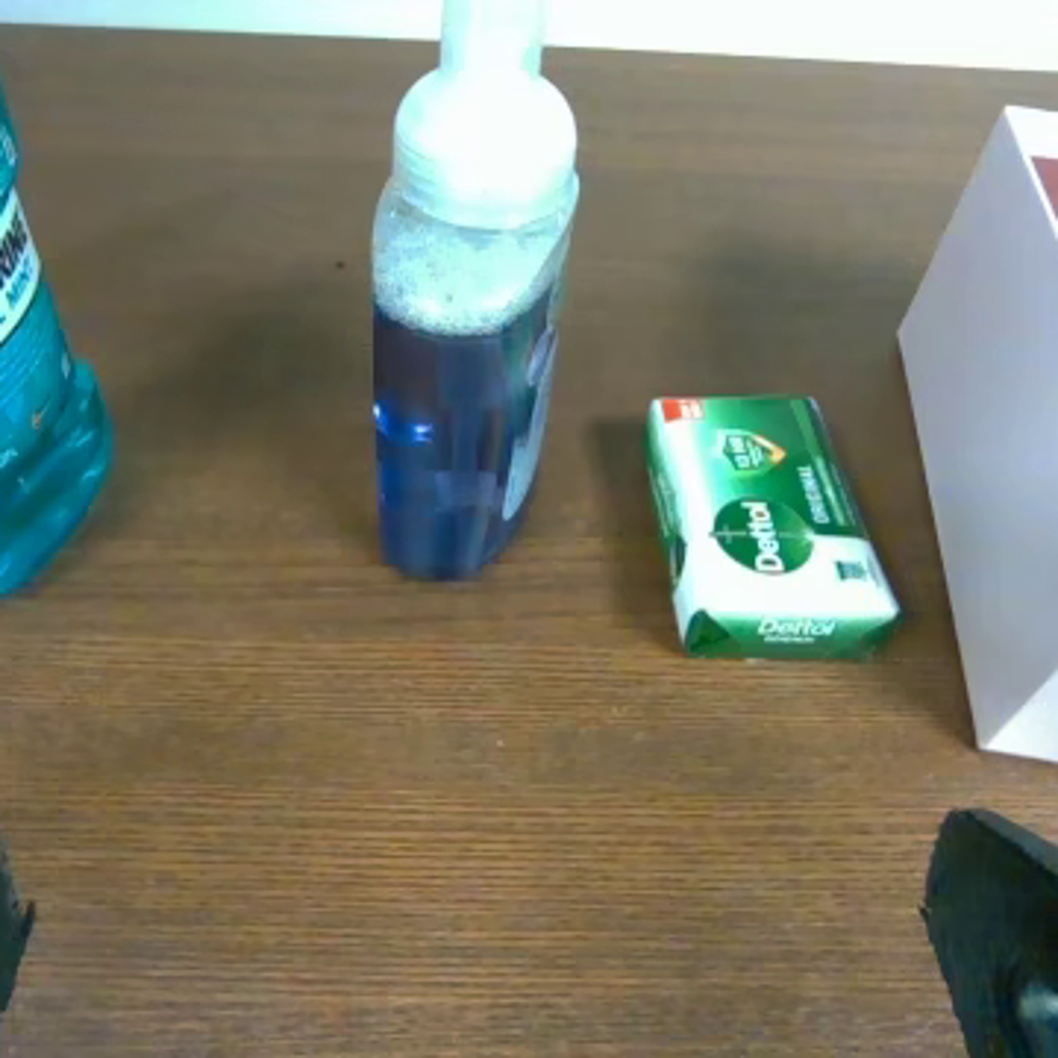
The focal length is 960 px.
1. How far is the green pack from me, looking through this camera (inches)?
10.1 inches
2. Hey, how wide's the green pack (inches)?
2.2 inches
